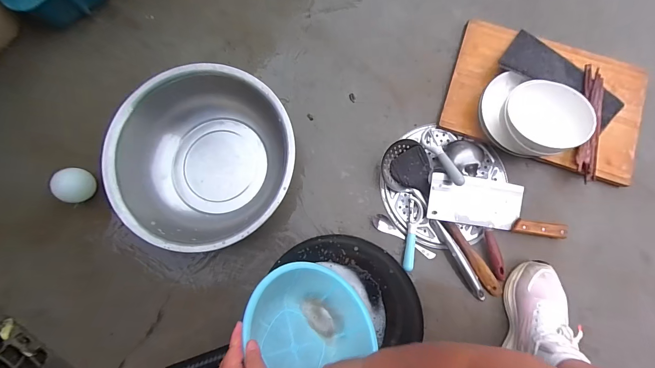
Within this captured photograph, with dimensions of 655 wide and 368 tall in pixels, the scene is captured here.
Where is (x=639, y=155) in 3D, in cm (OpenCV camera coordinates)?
(75.2, -7.0, 71.0)

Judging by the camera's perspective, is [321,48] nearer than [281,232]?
No

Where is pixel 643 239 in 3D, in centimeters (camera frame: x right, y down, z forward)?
(72.4, 12.6, 67.4)

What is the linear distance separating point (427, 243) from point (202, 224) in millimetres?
508

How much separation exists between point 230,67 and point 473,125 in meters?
0.575

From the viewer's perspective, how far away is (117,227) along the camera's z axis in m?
0.680

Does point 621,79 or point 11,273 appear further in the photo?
point 621,79

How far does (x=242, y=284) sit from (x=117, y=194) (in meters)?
0.320

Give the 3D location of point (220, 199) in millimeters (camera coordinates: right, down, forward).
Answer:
(-254, 36, 698)

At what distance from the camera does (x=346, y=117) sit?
719 millimetres

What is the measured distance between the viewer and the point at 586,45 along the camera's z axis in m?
0.754

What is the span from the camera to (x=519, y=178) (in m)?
0.683

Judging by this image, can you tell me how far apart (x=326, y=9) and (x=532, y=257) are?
78.9cm

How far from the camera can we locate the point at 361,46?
0.756 metres

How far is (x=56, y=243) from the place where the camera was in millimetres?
705

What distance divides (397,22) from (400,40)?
5.0cm

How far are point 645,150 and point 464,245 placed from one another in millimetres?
525

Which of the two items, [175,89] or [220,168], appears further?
[220,168]

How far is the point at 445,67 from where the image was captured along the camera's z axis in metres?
0.728

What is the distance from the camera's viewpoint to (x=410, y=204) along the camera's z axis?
0.672 metres

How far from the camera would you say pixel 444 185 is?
25.40 inches
